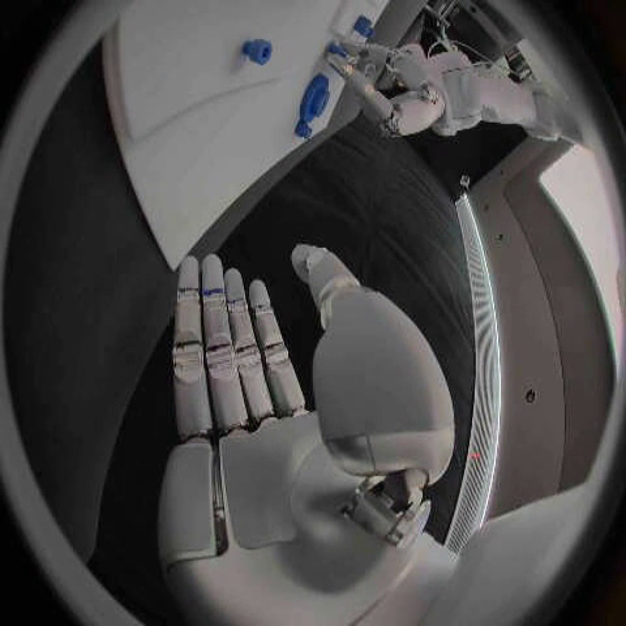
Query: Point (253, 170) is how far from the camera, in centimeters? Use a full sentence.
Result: Point (253, 170) sits 18.5 centimeters from the camera.
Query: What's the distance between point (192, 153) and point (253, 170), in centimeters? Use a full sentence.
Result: The 3D distance between point (192, 153) and point (253, 170) comes to 10.7 centimeters.
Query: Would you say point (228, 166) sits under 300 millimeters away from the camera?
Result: yep
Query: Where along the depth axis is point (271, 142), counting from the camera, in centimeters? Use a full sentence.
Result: In camera coordinates, point (271, 142) has a depth of 18.0 centimeters.
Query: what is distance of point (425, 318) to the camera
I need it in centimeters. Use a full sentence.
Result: Point (425, 318) sits 86.1 centimeters from the camera.
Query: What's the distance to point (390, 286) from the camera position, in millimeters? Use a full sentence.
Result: The estimated depth of point (390, 286) from the camera is 859 millimeters.
